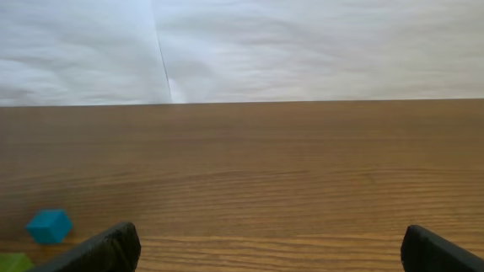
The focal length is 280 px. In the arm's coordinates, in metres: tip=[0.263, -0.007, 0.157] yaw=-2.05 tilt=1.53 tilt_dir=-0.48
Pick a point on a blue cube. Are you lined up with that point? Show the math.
Blue cube: at (49, 226)
Spot straight below the gripper: below the image
Error right in the image ≈ -0.246 m
Error up in the image ≈ 0.142 m
Image right, in the arm's axes = (cos(yaw), sin(yaw)) = (cos(-2.05), sin(-2.05)) = (-0.461, -0.887)
Image up, in the arm's axes = (-sin(yaw), cos(yaw)) = (0.887, -0.461)
Move = error right * image right + error up * image up = -0.246 * (-0.461, -0.887) + 0.142 * (0.887, -0.461) = (0.239, 0.153) m
New position = tip + move = (0.263, -0.007) + (0.239, 0.153) = (0.502, 0.146) m
Length of the move = sqrt(0.239^2 + 0.153^2) = 0.284 m
Lined up (within 0.02 m)? 0.284 >= 0.02, so no
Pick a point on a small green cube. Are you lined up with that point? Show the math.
Small green cube: at (15, 264)
Spot straight below the gripper: below the image
Error right in the image ≈ -0.243 m
Error up in the image ≈ 0.095 m
Image right, in the arm's axes = (cos(yaw), sin(yaw)) = (cos(-2.05), sin(-2.05)) = (-0.461, -0.887)
Image up, in the arm's axes = (-sin(yaw), cos(yaw)) = (0.887, -0.461)
Move = error right * image right + error up * image up = -0.243 * (-0.461, -0.887) + 0.095 * (0.887, -0.461) = (0.196, 0.172) m
New position = tip + move = (0.263, -0.007) + (0.196, 0.172) = (0.459, 0.165) m
Length of the move = sqrt(0.196^2 + 0.172^2) = 0.261 m
Lined up (within 0.02 m)? 0.261 >= 0.02, so no
